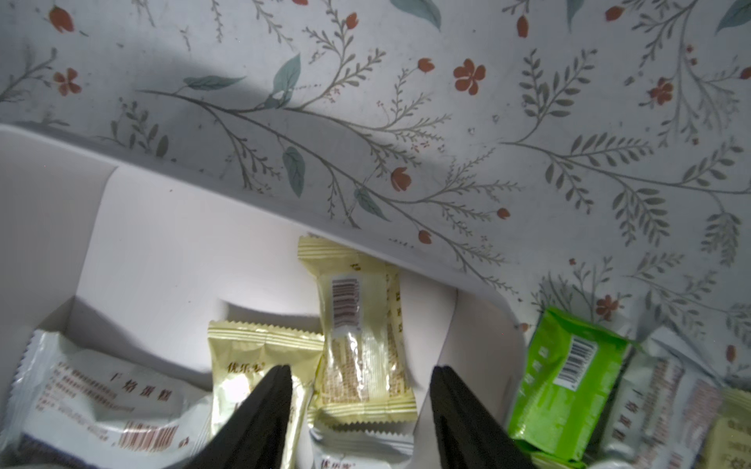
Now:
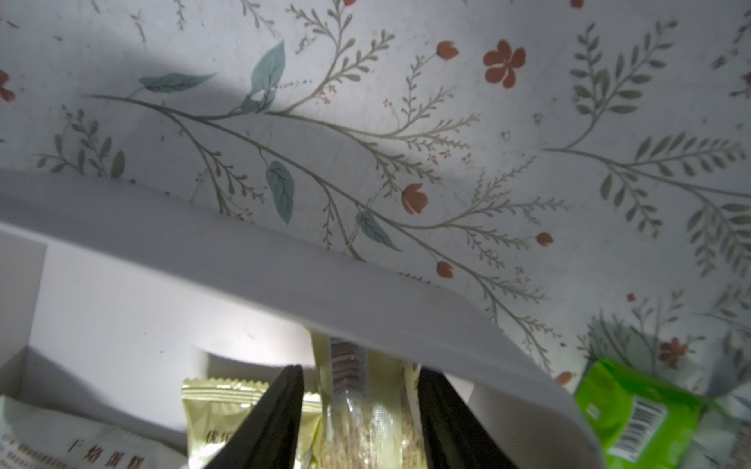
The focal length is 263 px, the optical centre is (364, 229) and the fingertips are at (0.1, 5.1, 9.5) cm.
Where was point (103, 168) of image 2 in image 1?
[150, 148]
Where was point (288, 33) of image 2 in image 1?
[304, 48]
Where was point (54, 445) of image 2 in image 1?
[99, 374]
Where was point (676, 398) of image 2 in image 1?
[606, 338]
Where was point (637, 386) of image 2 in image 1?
[575, 329]
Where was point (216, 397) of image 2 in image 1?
[236, 336]
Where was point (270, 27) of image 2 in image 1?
[289, 43]
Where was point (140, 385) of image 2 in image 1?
[170, 331]
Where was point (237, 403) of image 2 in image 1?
[253, 342]
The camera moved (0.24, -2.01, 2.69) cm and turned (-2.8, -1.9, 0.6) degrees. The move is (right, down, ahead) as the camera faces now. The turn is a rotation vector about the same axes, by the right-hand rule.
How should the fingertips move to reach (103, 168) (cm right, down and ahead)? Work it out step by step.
Match in image 1: (150, 148)
Lens distortion: small
Without the rotation = (150, 148) rotated by (2.8, 1.9, -0.6) degrees = (160, 138)
Shift in x = 160 - 103 = 57 px
Pixels from centre = 160 - 364 = -204 px
Depth = (focal length * move right - pixels from centre * move ahead) / shift = (263 * 0.24 - (-204) * 2.69) / 57 = (63.12 - (-548.76)) / 57 = 611.88 / 57 = 10.7 cm
Right of the camera ~ -10.6 cm
Down from the camera ~ -2.3 cm
From the fingertips = (right, down, depth) - fingertips = (-10.6, -2.3, 10.7) - (0.1, 5.1, 9.5) = (-10.7, -7.4, 1.2) cm
Is that point where the fingertips would close? no
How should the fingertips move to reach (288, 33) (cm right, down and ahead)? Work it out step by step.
Match in image 1: (304, 48)
Lens distortion: small
Without the rotation = (304, 48) rotated by (2.8, 1.9, -0.6) degrees = (309, 30)
Shift in x = 309 - 288 = 21 px
Pixels from centre = 309 - 364 = -55 px
Depth = (focal length * move right - pixels from centre * move ahead) / shift = (263 * 0.24 - (-55) * 2.69) / 21 = (63.12 - (-147.95)) / 21 = 211.07 / 21 = 10.1 cm
Right of the camera ~ -2.9 cm
Down from the camera ~ -7.1 cm
From the fingertips = (right, down, depth) - fingertips = (-2.9, -7.1, 10.1) - (0.1, 5.1, 9.5) = (-3.0, -12.2, 0.6) cm
Is that point where the fingertips would close? no
